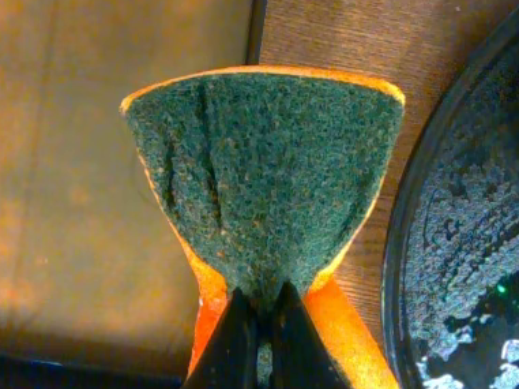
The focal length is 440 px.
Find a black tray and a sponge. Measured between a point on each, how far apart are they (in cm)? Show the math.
Black tray: pixel (481, 247), depth ~ 22.8 cm
Sponge: pixel (266, 138), depth ~ 8.8 cm
Difference in the image plane ~ 12.2 cm
Depth difference = 22.8 - 8.8 = 14.0 cm
Total distance = sqrt(difference in the image plane**2 + depth difference**2) = sqrt(12.2**2 + 14.0**2) = 18.6 cm
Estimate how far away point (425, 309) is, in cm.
23.2
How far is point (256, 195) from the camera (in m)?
0.088
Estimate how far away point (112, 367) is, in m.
0.235
